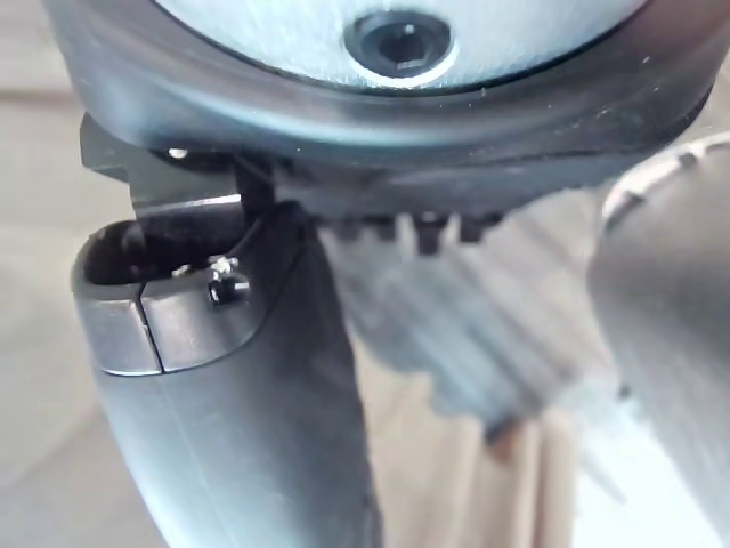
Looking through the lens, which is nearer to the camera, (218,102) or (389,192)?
(218,102)

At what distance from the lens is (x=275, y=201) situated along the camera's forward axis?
63 mm

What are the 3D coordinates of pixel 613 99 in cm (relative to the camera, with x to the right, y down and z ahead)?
(3.5, -2.6, 5.0)

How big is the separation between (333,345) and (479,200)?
0.142 feet

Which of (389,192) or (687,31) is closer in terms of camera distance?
(687,31)

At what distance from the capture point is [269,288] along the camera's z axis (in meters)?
0.056

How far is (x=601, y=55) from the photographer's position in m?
0.048

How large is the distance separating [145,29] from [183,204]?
0.024m

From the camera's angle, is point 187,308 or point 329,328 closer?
point 187,308

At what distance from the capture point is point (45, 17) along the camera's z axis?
1.207ft

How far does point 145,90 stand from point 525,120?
5.6 centimetres

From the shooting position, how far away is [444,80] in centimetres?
5.0

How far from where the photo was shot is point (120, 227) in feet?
0.197

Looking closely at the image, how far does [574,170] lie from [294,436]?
0.069 meters

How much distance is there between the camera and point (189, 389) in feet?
0.173

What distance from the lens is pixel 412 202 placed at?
0.074 meters

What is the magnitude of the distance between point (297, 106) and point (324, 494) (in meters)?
0.070

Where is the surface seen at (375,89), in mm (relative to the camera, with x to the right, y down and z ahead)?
(1, -29, 52)

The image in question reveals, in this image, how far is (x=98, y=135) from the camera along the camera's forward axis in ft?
0.206

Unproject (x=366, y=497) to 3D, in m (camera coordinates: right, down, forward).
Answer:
(-0.001, 0.048, 0.075)
